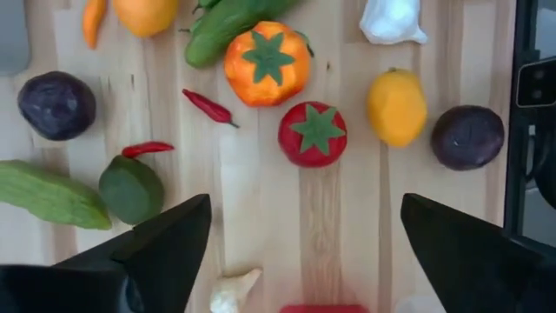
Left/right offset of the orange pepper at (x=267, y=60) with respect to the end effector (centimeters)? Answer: 2.3 cm to the left
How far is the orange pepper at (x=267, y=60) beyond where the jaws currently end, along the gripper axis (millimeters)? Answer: 163 mm
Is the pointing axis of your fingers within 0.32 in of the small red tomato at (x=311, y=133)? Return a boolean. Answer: false
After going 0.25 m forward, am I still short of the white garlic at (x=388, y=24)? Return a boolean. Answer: false
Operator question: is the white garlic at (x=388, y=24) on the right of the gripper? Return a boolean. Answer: true
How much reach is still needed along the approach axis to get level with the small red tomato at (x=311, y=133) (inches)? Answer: 5.7 in
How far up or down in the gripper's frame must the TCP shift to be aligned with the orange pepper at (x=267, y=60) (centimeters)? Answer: 5.3 cm up
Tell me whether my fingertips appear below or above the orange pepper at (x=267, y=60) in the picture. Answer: below
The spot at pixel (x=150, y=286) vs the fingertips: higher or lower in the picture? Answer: lower
